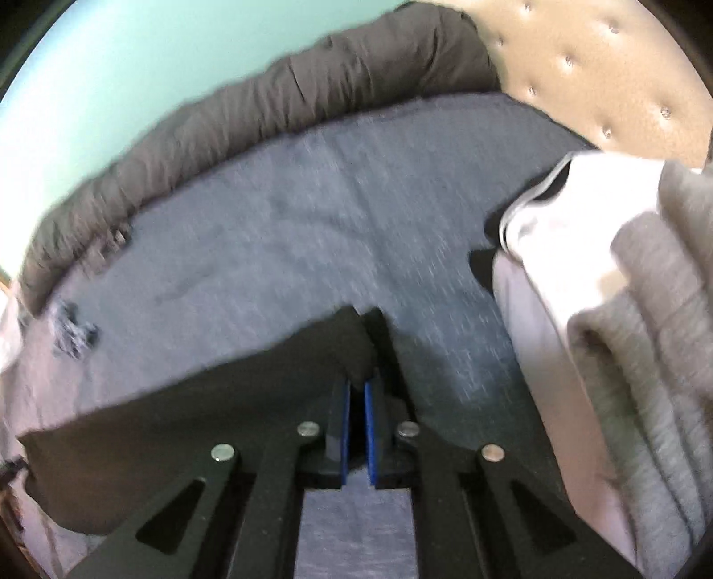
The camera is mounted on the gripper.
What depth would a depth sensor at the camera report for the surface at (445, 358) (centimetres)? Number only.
20

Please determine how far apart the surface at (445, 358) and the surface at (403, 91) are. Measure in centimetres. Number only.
52

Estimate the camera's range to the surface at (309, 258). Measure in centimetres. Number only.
29

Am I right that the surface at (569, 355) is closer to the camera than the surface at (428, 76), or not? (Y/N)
Y

